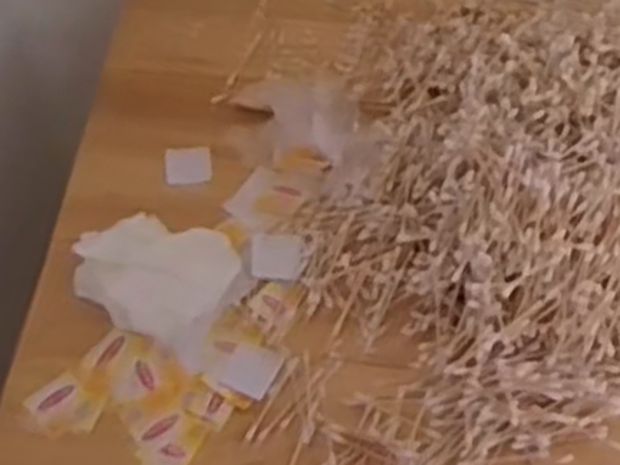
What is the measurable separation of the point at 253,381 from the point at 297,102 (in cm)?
29.1

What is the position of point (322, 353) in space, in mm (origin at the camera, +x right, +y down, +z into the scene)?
(10, 93, 760)

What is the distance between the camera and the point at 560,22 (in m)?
0.901

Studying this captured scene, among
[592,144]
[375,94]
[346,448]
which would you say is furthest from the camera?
[375,94]

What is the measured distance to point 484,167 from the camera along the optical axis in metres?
0.779

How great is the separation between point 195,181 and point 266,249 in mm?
100

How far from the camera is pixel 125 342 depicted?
77.1cm

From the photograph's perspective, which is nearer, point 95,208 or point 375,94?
point 95,208

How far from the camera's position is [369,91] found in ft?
3.060

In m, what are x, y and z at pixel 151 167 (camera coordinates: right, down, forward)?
(-0.137, -0.057, 0.878)

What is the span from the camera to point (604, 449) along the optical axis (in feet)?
2.311

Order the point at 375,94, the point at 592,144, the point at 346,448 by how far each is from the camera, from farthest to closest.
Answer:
the point at 375,94, the point at 592,144, the point at 346,448

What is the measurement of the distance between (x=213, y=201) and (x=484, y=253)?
252 mm

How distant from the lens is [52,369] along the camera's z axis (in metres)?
0.760

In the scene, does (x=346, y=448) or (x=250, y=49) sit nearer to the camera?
(x=346, y=448)

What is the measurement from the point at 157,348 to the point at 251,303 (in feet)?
0.262

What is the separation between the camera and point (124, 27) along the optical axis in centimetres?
97.5

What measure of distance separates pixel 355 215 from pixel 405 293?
0.297 ft

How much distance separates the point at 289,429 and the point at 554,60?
0.393m

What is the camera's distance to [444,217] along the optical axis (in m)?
0.788

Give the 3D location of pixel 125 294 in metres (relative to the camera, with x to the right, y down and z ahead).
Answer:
(-0.142, 0.048, 0.782)

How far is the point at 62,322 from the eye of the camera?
2.558ft

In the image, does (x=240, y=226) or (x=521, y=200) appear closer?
(x=521, y=200)
